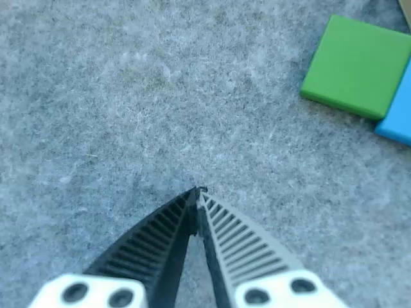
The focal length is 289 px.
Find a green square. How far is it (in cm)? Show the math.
Location: (356, 66)
Endpoints: (342, 109), (371, 24)
Size in the image = sqrt((371 - 342)^2 + (109 - 24)^2) = 90 px
Actual size ≈ 3.6 cm
Depth = focal length * actual size / size in the image = 289 * 3.6 / 90 = 11.6 cm
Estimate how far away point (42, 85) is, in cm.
14.9
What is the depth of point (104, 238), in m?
0.138
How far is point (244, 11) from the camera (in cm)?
13.8
